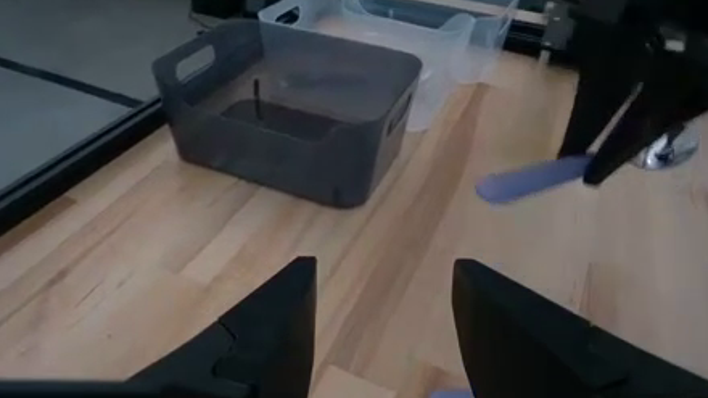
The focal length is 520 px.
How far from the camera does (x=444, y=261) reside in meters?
0.372

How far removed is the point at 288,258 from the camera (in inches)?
14.27

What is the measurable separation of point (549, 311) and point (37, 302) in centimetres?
33.1

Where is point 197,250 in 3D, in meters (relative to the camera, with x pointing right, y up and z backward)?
(-0.110, -0.036, -0.363)

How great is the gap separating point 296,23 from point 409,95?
0.223 meters

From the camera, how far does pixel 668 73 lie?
23.1 cm

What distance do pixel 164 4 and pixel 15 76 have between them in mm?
1133

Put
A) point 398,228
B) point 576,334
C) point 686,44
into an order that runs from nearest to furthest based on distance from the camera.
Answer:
point 576,334, point 686,44, point 398,228

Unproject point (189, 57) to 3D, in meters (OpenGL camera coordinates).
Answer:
(-0.143, 0.123, -0.447)

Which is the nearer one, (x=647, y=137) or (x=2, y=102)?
(x=647, y=137)

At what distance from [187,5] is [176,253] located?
320.6 cm

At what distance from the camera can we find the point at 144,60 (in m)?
2.532

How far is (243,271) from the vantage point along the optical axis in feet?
1.147

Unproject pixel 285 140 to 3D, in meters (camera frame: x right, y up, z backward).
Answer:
(-0.050, 0.043, -0.382)

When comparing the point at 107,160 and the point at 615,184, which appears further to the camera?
the point at 615,184

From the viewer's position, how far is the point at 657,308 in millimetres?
351

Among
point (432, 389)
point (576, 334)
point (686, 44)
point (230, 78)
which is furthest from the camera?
point (230, 78)

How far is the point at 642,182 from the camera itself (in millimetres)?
469

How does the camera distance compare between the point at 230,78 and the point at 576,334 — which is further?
the point at 230,78

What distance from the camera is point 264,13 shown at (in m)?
0.515

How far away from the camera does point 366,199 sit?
0.413 metres

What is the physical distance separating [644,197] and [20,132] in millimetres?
2175

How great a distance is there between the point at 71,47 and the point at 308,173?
8.976 feet
